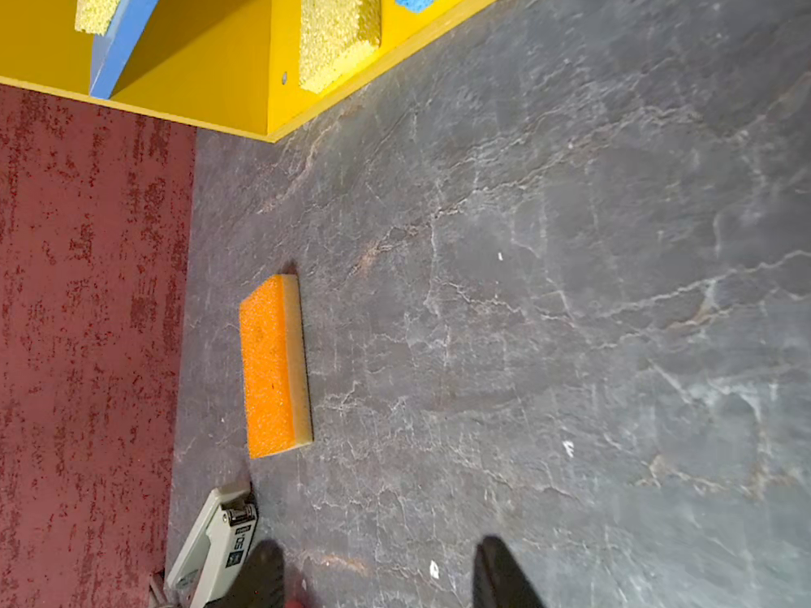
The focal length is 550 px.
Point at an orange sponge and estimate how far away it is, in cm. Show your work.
Pixel: (271, 368)
Edge pixels: (265, 281), (281, 451)
Apparent size = √((281 - 265)² + (451 - 281)²) = 171 px
True size ≈ 11.6 cm
Distance from the camera = focal length · true size / apparent size = 550 · 11.6 / 171 = 37.3 cm
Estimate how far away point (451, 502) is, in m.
0.262
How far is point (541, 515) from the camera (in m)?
0.220
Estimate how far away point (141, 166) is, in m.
0.699
